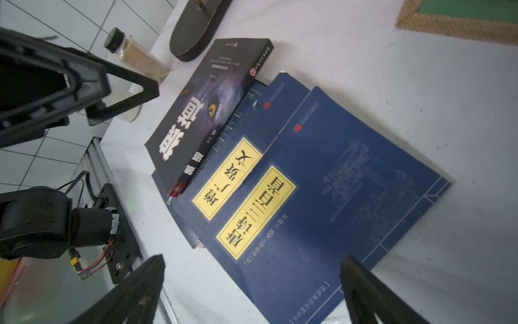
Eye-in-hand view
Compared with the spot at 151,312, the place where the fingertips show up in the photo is higher.
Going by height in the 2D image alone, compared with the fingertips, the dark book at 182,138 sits higher.
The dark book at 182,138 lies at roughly 24.8 cm from the camera.
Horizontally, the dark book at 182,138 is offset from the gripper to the left.
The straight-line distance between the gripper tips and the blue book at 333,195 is 9.5 cm.
